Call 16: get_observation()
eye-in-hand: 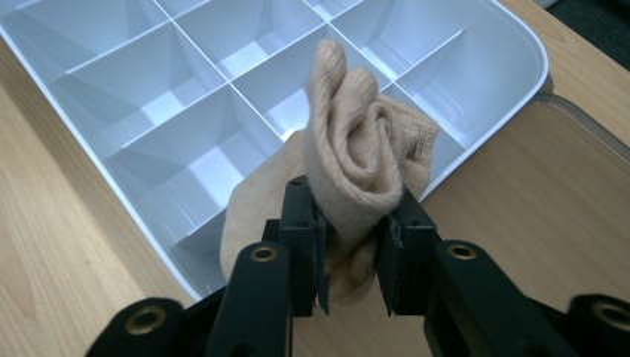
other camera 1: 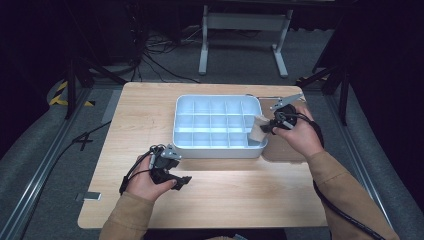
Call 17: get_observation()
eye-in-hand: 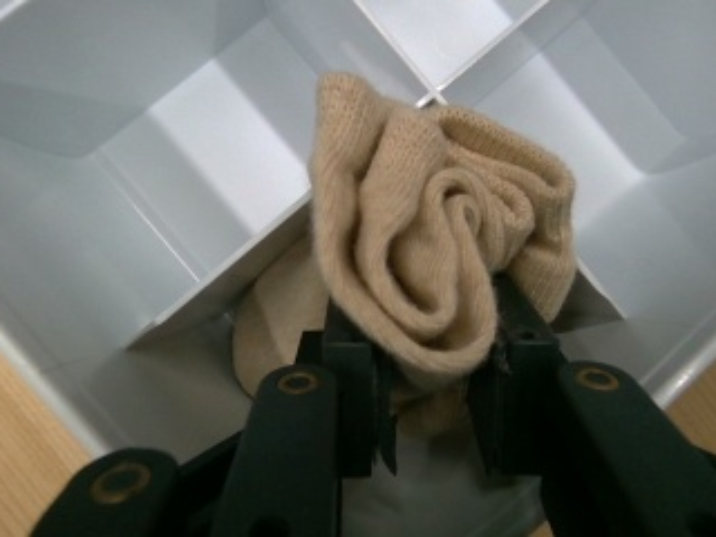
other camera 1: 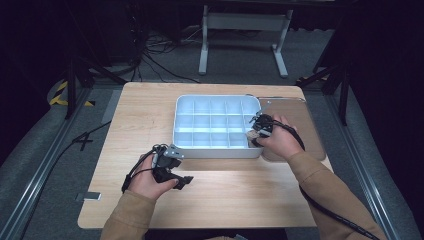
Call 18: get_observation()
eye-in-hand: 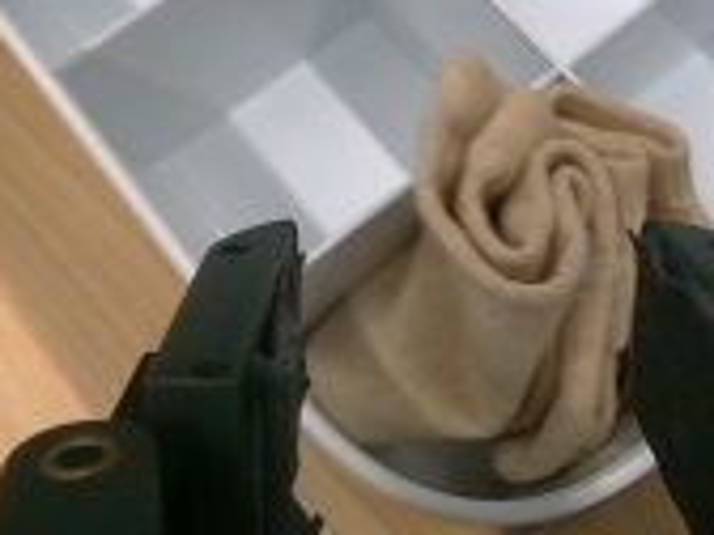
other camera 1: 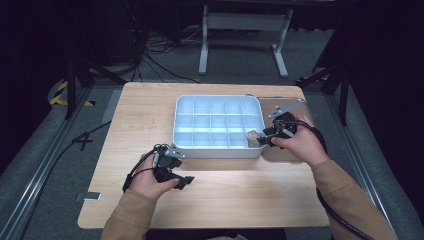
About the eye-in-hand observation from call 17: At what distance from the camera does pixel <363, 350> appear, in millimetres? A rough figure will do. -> Pixel <363, 350> sits about 71 mm away.
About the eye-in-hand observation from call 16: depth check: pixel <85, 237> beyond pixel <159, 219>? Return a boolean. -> true
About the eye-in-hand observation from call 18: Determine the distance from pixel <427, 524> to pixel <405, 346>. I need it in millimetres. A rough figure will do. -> I get 55 mm.
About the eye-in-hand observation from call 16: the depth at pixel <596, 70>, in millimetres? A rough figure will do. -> That's 286 mm.
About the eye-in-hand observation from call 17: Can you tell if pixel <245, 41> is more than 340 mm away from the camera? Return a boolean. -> false
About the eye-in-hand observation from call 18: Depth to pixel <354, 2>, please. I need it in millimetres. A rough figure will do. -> Somewhere near 230 mm.
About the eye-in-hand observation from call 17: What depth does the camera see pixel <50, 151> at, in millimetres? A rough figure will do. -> Approximately 131 mm.
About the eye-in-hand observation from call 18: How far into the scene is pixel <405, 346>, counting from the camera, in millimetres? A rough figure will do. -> I'd say 174 mm.
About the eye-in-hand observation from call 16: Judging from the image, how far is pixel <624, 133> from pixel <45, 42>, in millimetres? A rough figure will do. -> ~443 mm
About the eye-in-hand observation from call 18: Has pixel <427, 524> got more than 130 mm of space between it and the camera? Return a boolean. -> true
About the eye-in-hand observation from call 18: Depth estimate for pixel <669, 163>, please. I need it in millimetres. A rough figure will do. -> Approximately 158 mm.
